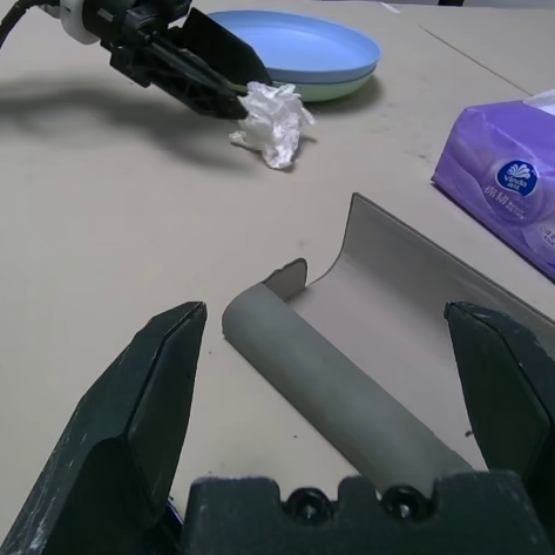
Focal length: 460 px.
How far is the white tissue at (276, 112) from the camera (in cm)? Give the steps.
True span ≈ 5.4 cm
Edges: (256, 150), (291, 85)
Span in the image = sqrt((291 - 256)^2 + (150 - 85)^2) = 74 px
Distance = focal length * true span / span in the image = 460 * 5.4 / 74 = 33.6 cm
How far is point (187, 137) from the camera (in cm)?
34.0
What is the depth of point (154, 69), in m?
0.29
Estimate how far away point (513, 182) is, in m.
0.28
